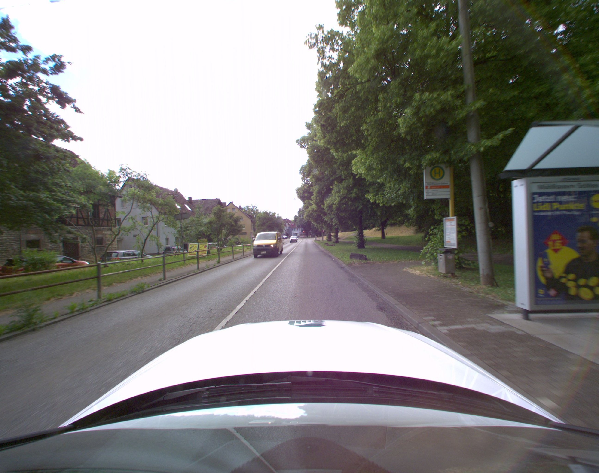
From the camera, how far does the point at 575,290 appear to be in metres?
3.46

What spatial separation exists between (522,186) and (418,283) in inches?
138

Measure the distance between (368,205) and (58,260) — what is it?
18.2m

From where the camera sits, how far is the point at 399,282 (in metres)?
6.65

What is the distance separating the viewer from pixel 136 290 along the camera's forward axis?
6.50 metres

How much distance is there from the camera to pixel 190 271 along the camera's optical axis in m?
10.0

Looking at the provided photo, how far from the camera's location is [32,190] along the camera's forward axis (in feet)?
24.5

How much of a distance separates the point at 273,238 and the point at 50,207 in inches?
497

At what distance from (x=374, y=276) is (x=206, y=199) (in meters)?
47.3

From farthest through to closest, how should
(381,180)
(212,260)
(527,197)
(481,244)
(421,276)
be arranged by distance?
1. (212,260)
2. (381,180)
3. (421,276)
4. (481,244)
5. (527,197)

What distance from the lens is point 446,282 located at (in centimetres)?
617

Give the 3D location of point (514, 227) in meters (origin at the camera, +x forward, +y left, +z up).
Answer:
(3.59, -3.38, 0.13)

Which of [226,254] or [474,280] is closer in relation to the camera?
[474,280]

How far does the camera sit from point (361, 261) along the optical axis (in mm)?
11265

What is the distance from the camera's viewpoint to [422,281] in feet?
21.5

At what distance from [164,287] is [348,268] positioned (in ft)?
23.2

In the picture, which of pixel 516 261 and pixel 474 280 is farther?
pixel 474 280

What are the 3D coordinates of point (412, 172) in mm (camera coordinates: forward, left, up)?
(6578, -3184, 1808)

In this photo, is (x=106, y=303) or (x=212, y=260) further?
(x=212, y=260)

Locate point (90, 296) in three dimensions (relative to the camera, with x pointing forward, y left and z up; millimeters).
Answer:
(5929, 5636, -1593)

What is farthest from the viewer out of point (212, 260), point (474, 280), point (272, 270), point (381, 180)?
point (212, 260)

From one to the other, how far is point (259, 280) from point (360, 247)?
1385 cm

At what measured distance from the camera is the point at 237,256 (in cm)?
1730
